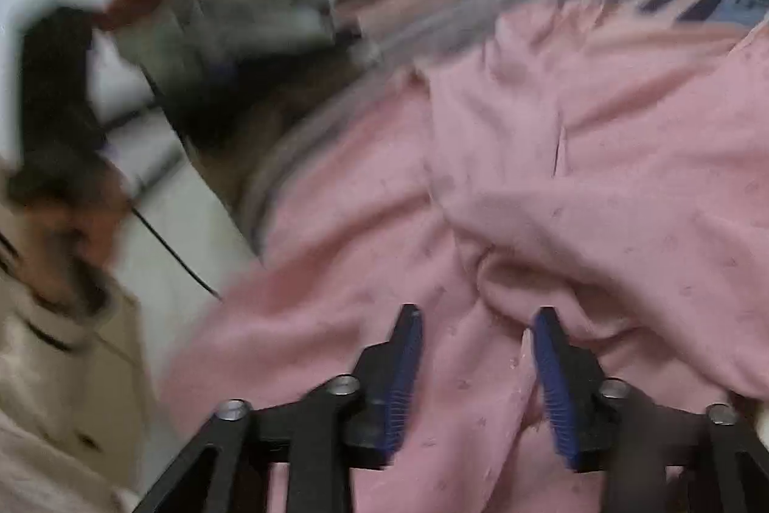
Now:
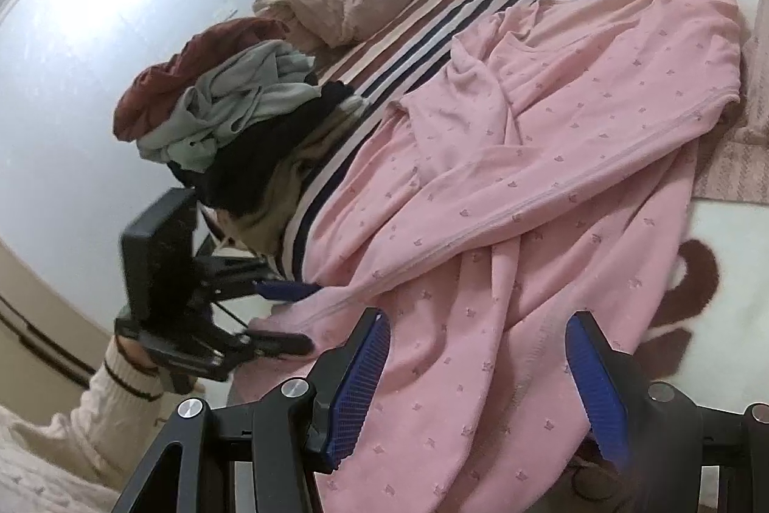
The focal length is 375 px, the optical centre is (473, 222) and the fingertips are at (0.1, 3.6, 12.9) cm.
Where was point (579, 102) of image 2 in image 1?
[642, 148]
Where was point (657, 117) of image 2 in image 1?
[733, 201]
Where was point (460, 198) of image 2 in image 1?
[485, 228]
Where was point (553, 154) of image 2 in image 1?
[610, 208]
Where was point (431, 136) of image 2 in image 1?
[452, 127]
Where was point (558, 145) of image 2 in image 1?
[615, 196]
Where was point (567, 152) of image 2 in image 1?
[627, 211]
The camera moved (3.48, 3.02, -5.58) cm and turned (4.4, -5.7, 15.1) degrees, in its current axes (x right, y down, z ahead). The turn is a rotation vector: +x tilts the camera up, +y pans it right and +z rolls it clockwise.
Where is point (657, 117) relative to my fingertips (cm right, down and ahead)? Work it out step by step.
Same point in image 1: (733, 201)
Lens distortion: too large to triangulate
Estimated depth ≈ 19.2 cm
Right of the camera ≈ 10.7 cm
Down from the camera ≈ -6.0 cm
From the fingertips = (right, down, depth) - fingertips = (10.7, -6.0, 19.2) - (0.1, 3.6, 12.9) = (10.6, -9.6, 6.3) cm
Between the fingers? no
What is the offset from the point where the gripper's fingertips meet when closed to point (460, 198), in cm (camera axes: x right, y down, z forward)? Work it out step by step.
Same point in image 1: (485, 228)
Lens distortion: small
Corrected for the turn = (485, 228) rotated by (-4.4, 5.7, -15.1) degrees = (527, 248)
Shift in x = 527 - 460 = 67 px
Pixels from centre = 527 - 473 = 54 px
Depth = (focal length * move right - pixels from centre * move ahead) / shift = (375 * 3.48 - 54 * (-5.58)) / 67 = (1305 - (-301.32)) / 67 = 1606.32 / 67 = 24.0 cm
Right of the camera = (x - centre x) * depth / focal length = (460 - 473) * 24.0 / 375 = -0.8 cm
Down from the camera = (y - centre y) * depth / focal length = (198 - 222) * 24.0 / 375 = -1.5 cm
From the fingertips = (right, down, depth) - fingertips = (-0.8, -1.5, 24.0) - (0.1, 3.6, 12.9) = (-0.9, -5.1, 11.1) cm
Between the fingers? no
